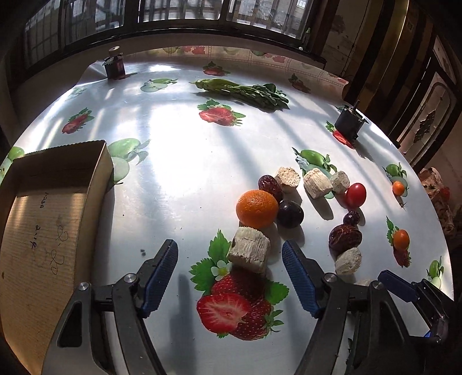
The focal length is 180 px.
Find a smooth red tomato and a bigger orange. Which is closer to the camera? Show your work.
Smooth red tomato: at (355, 197), depth ≈ 18.1 cm
Bigger orange: at (257, 207), depth ≈ 13.8 cm
Comparison: 13.8 < 18.1
Closer to the camera: bigger orange
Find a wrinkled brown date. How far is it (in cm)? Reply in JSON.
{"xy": [344, 237], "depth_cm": 14.3}
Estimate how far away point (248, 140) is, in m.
0.23
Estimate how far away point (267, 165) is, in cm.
20.8
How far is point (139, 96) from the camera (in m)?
0.27
